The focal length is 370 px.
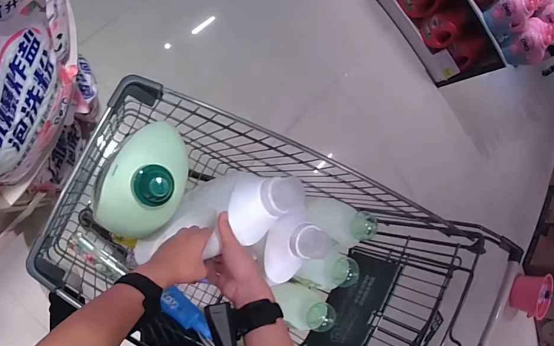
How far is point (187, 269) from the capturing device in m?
0.473

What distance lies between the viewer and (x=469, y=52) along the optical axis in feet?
5.693

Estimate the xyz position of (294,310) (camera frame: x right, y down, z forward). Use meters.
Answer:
(0.042, 0.268, 0.685)

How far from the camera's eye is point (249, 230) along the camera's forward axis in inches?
22.42

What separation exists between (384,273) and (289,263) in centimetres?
27.4

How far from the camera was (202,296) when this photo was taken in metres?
0.860

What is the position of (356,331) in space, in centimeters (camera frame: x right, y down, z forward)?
(19.1, 34.4, 74.6)

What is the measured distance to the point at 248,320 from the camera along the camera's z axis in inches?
17.39

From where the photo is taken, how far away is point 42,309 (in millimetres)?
1074

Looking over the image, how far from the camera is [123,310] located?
371 millimetres

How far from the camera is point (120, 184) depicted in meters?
0.520

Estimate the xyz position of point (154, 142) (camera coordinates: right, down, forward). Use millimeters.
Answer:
(-191, -48, 549)

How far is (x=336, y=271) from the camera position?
2.262 feet
